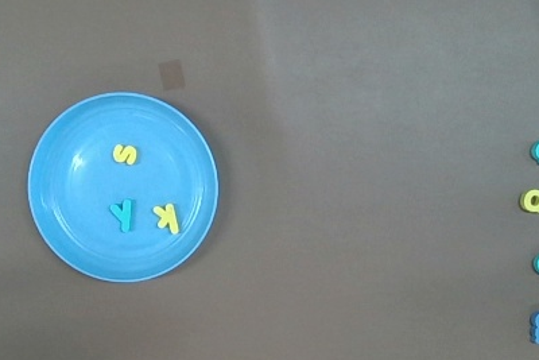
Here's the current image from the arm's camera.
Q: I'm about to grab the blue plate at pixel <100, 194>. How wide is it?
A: 19.7 cm
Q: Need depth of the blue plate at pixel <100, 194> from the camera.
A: 56.4 cm
